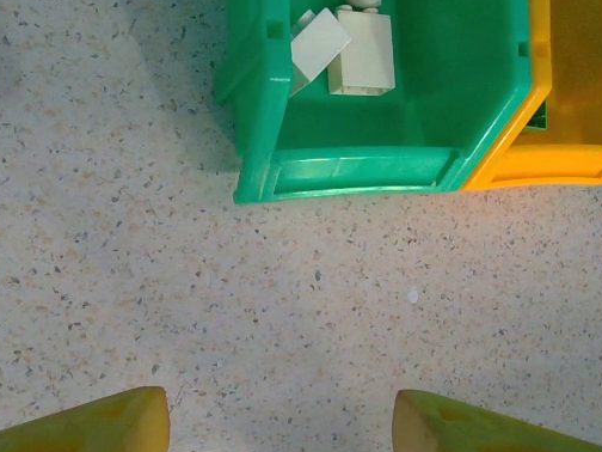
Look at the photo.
How far off is the spot at pixel column 438, row 122 from whoever took this picture?
[A] 0.121 metres
[B] 0.245 metres
B
In terms of distance to the camera, which is greater: the spot at pixel column 534, row 41 or the spot at pixel column 493, row 312?
[A] the spot at pixel column 534, row 41
[B] the spot at pixel column 493, row 312
B
I need the actual distance from the spot at pixel column 535, row 254 to the spot at pixel column 534, row 41, not the on-screen one.
[A] 0.157 metres
[B] 0.100 metres
A
How far is the spot at pixel column 560, row 340 from where the picture was taken?
[A] 0.662 metres
[B] 0.324 metres
B
What's the range from the camera to the spot at pixel column 467, row 184?
[A] 0.154 metres
[B] 0.397 metres
[C] 0.248 metres
C
